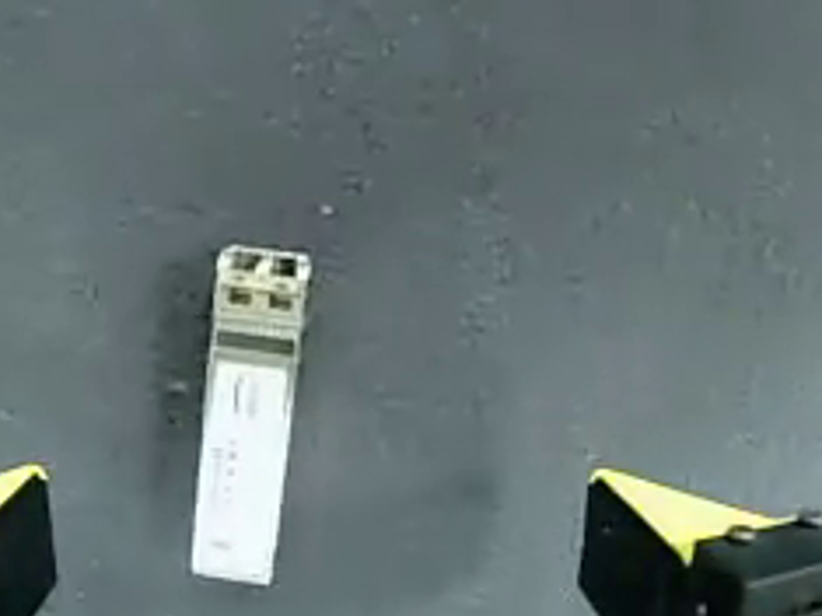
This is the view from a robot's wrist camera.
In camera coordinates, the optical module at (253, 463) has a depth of 0.108 m.
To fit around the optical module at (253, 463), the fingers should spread 0.013 m.
